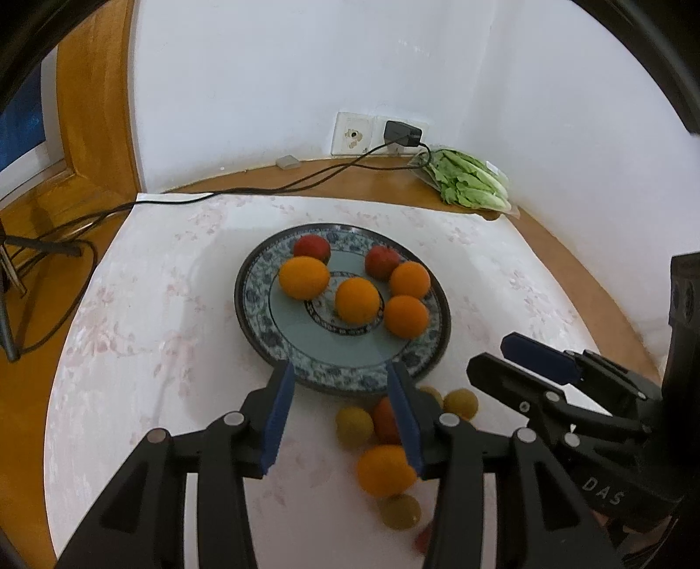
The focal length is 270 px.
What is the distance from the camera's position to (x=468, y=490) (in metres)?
0.046

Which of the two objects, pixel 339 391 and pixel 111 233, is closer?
pixel 339 391

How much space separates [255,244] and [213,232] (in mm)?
51

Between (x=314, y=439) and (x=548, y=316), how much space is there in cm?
31.3

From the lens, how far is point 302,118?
363 millimetres

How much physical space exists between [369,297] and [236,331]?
10.0 cm

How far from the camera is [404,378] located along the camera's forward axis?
0.335ft

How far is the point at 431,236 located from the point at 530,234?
1.007 ft

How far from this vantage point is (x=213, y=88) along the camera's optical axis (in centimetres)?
24.4

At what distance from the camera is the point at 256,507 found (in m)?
0.113

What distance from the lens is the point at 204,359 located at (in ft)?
0.549

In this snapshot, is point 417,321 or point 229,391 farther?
point 417,321

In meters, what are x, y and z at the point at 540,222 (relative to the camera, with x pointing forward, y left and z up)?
(0.513, -0.511, 0.192)

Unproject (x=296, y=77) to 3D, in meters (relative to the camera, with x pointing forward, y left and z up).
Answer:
(0.300, 0.062, 0.335)

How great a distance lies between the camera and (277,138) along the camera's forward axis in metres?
0.366

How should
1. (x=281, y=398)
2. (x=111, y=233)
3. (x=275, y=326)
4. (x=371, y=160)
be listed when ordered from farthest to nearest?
(x=371, y=160) > (x=111, y=233) > (x=275, y=326) > (x=281, y=398)

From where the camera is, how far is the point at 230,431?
6.9cm

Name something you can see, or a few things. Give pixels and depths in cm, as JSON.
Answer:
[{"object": "charger", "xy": [403, 134], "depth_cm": 43.2}, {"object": "blue-patterned plate", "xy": [333, 372], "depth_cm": 17.4}, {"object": "red fruit", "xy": [384, 420], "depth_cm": 14.2}]
